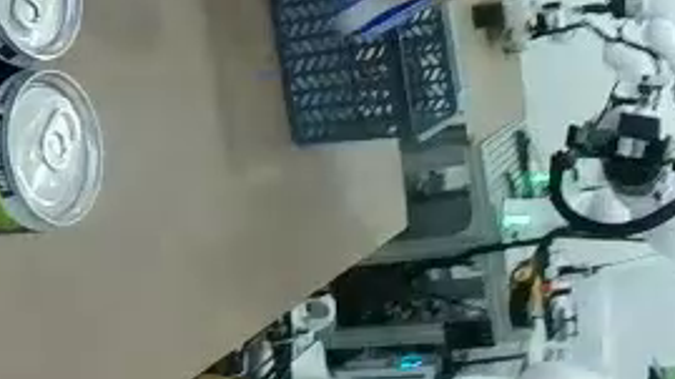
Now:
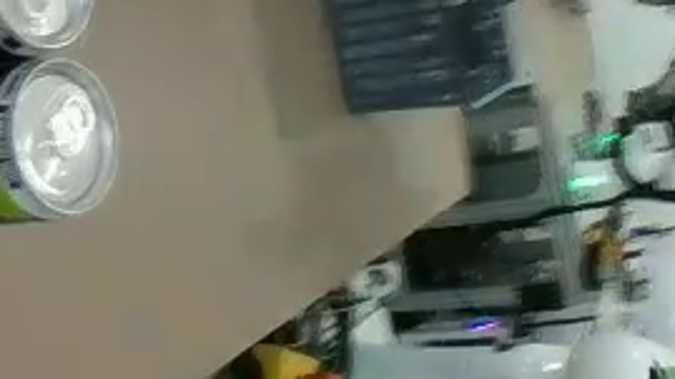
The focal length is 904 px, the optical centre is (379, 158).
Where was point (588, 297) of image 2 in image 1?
[517, 335]
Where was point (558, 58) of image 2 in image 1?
[490, 98]
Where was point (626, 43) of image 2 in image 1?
[555, 84]
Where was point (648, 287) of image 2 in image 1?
[576, 324]
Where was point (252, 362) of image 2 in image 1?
out of view
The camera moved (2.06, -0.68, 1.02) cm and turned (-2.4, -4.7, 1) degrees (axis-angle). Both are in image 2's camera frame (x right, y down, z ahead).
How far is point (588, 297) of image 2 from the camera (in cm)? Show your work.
Same point in image 1: (517, 335)
Lens distortion: small
Without the rotation = (517, 335) rotated by (2.4, 4.7, -1) degrees = (596, 295)
Shift in x = 596 - 588 = 8 px, too small to triangulate
Depth by eye ≈ 290.0 cm
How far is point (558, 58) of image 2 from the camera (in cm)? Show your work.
Same point in image 1: (490, 98)
Lens distortion: small
Without the rotation = (490, 98) rotated by (2.4, 4.7, -1) degrees = (565, 56)
Shift in x = 565 - 558 = 7 px, too small to triangulate
Depth by eye ≈ 319.8 cm
